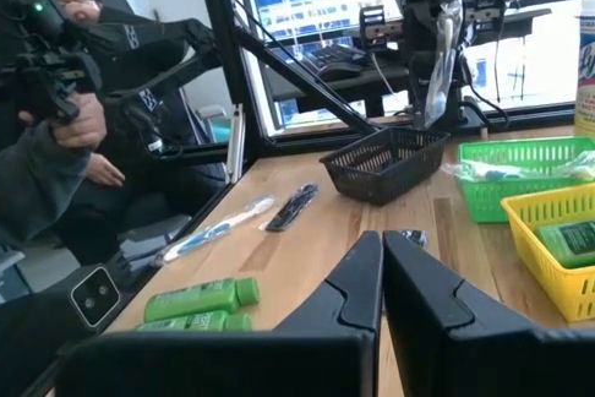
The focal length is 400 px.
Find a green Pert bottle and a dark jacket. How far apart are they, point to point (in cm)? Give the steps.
Green Pert bottle: pixel (224, 294), depth ≈ 35.7 cm
Dark jacket: pixel (12, 189), depth ≈ 49.4 cm
Difference across the image ≈ 32.2 cm
Depth difference = 49.4 - 35.7 = 13.7 cm
Straight-line distance = √(difference across the image² + depth difference²) = √(32.2² + 13.7²) = 35.0 cm
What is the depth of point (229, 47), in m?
0.677
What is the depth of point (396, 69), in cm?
100.3
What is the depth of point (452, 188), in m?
0.525
